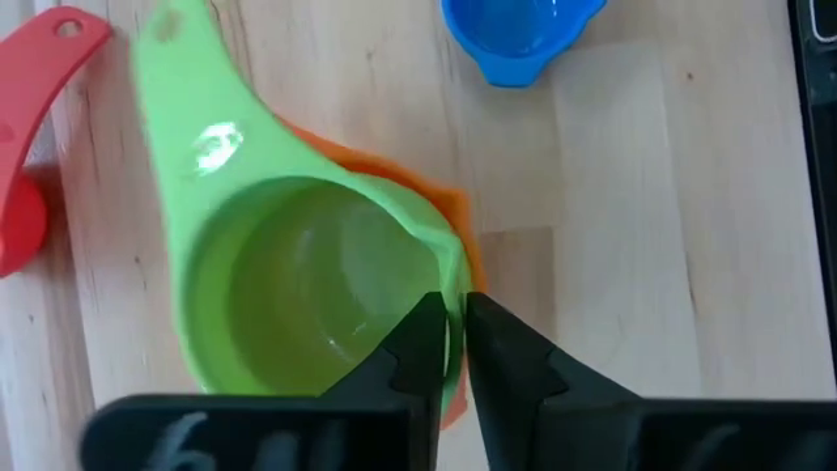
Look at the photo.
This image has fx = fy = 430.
What's the sideways correction so the jaws line up with the green measuring cup at column 302, row 301?
left: 4.9 cm

how far do the fingers have to go forward to get to the green measuring cup at column 302, row 301
approx. 2.7 cm

